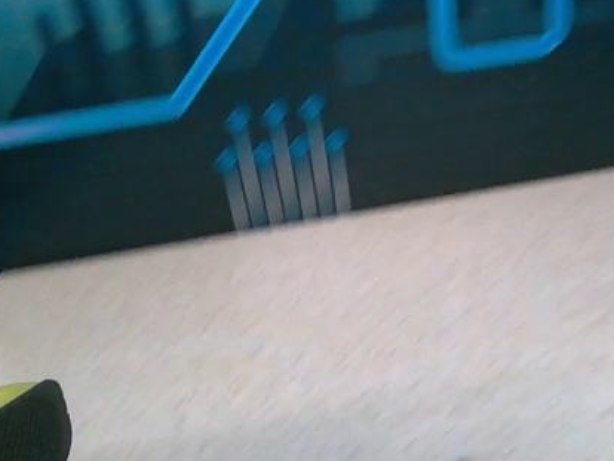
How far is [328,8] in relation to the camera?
1.727 ft

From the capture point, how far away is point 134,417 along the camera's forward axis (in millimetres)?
426

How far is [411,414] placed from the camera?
38.7cm

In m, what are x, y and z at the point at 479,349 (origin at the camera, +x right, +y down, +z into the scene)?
(0.129, 0.088, 0.427)

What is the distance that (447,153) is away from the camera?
0.60 m

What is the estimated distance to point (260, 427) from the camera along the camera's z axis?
0.40m

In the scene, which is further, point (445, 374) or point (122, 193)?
point (122, 193)

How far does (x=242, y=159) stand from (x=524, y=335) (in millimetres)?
320

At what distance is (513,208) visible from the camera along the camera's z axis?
1.930 feet

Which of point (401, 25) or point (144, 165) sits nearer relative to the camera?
point (401, 25)

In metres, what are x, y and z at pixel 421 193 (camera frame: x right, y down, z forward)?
(0.126, -0.041, 0.626)

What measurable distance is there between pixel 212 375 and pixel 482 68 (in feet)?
1.26

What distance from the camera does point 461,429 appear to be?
1.214 ft

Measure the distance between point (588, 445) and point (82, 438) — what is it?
0.34 meters

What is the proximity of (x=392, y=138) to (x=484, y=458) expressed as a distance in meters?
0.34

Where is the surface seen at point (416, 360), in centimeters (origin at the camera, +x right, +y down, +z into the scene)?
(8.1, 9.6, 42.7)

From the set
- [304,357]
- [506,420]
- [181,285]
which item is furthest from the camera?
[181,285]

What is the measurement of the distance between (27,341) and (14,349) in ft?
0.04

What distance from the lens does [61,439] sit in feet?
0.32

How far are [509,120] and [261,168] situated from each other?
0.866 feet

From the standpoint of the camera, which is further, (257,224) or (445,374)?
(257,224)

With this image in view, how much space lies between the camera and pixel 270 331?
1.586ft

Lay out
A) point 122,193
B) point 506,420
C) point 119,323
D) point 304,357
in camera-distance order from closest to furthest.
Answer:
point 506,420, point 304,357, point 119,323, point 122,193
